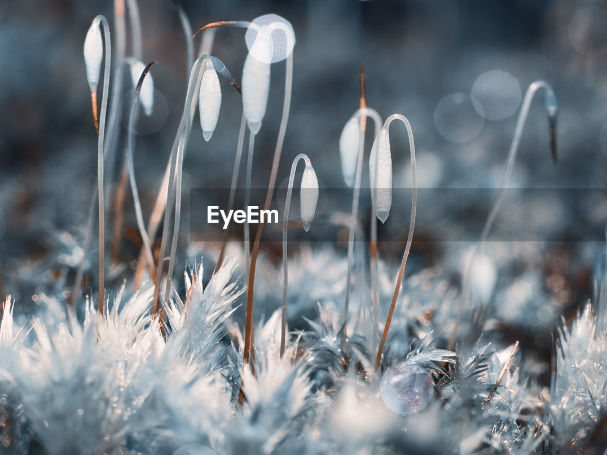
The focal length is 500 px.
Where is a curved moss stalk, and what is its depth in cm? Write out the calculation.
Pixel: (268, 203)
Edge pixels: (239, 400), (291, 53)
Size in pixels = sqrt((291 - 239)^2 + (400 - 53)^2) = 351 px
Actual size ≈ 1.4 cm
Distance = focal length * actual size / size in pixels = 500 * 1.4 / 351 = 2.0 cm
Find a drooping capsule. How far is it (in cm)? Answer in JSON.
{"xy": [257, 79], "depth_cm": 1.8}
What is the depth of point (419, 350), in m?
0.021
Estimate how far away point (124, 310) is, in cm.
2.0
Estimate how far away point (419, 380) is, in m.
0.019
